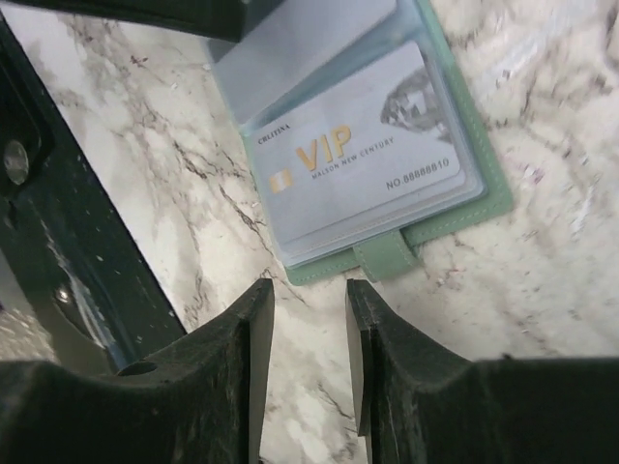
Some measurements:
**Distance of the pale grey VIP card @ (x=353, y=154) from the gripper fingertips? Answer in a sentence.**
Measured at the fingertips, my distance to the pale grey VIP card @ (x=353, y=154) is 5.8 centimeters.

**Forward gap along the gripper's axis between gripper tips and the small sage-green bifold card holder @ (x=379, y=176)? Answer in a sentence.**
The along-axis distance from the fingertips to the small sage-green bifold card holder works out to 4.3 centimeters.

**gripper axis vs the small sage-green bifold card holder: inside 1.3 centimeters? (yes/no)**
No

